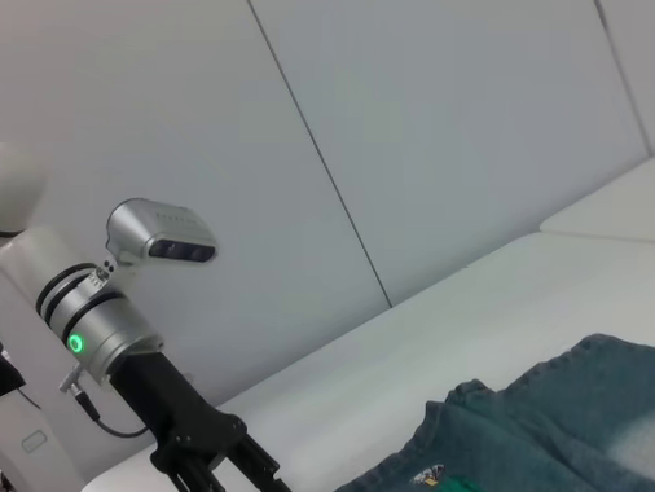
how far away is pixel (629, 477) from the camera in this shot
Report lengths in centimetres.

42.1 cm

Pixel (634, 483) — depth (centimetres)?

41.0 cm

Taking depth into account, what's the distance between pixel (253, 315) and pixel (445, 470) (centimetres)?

38.8 cm

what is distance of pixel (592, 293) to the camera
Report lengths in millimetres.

699 mm

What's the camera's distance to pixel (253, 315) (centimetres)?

87.7 cm

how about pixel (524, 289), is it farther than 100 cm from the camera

Nope

